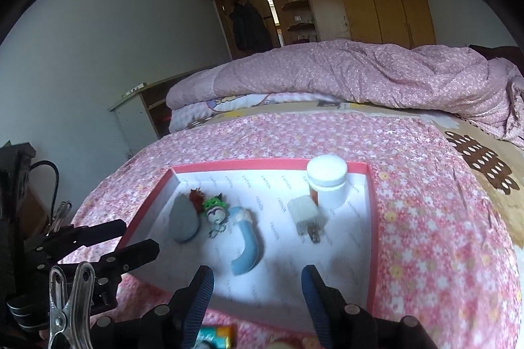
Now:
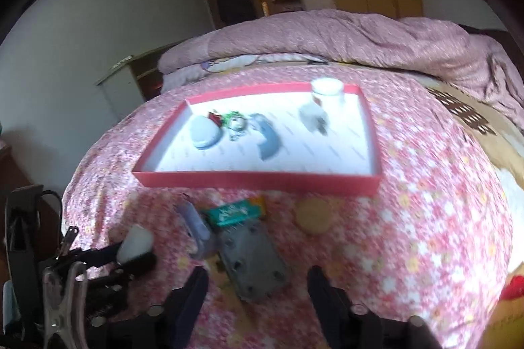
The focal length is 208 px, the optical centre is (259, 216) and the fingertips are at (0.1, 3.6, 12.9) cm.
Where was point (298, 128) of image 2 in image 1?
[286, 229]
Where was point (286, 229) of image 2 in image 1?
out of view
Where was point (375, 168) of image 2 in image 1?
[368, 301]
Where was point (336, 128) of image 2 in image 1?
[332, 230]
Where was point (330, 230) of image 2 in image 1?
out of view
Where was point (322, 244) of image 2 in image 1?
out of view
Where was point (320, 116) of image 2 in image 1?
[311, 220]
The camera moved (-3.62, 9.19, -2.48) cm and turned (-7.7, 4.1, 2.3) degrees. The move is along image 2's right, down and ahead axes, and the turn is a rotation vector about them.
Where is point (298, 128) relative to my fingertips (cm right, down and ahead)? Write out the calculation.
Same point in image 1: (286, 229)
Lens distortion: too large to triangulate
Depth ≈ 23.5 cm
Right of the camera ≈ 4.9 cm
Down from the camera ≈ -10.8 cm
Offset = (right, down, depth) - fingertips = (4.9, -10.8, 23.5) - (0.1, 3.6, 12.9) = (4.8, -14.4, 10.6) cm
Between the fingers? no
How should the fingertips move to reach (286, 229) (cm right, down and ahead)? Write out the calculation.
Same point in image 1: out of view, so can't triangulate
Depth ≈ 17.9 cm
Right of the camera = (x - centre x) · depth / focal length = (286 - 259) · 17.9 / 208 = 2.3 cm
Down from the camera = (y - centre y) · depth / focal length = (229 - 216) · 17.9 / 208 = 1.1 cm
Offset = (right, down, depth) - fingertips = (2.3, 1.1, 17.9) - (0.1, 3.6, 12.9) = (2.2, -2.5, 5.0) cm
Between the fingers? no
